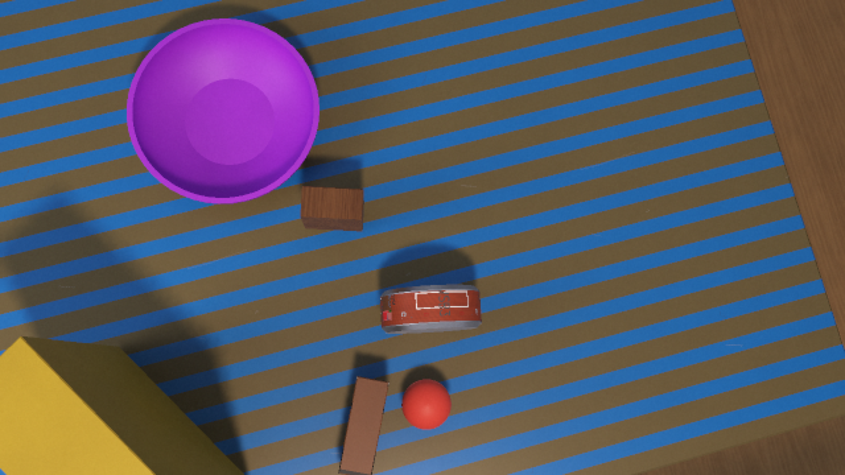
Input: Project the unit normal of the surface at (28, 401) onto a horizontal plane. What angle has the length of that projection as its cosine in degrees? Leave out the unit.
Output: 90
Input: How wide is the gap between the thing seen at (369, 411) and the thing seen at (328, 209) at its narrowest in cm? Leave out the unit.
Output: 13
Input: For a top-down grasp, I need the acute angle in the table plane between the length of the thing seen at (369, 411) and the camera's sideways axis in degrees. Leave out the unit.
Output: 80
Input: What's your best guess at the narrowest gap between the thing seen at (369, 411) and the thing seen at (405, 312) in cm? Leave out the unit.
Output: 4
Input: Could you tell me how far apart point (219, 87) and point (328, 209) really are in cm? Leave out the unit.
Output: 17
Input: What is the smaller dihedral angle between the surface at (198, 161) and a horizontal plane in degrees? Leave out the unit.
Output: 26
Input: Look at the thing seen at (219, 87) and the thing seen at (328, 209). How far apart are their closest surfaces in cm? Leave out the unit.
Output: 2
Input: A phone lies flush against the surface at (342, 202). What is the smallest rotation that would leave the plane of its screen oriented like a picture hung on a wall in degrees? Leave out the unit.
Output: 90
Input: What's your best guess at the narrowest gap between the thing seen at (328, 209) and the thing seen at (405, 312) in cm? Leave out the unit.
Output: 6
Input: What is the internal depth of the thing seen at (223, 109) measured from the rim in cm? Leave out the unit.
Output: 4
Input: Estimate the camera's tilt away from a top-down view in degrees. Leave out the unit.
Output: 9
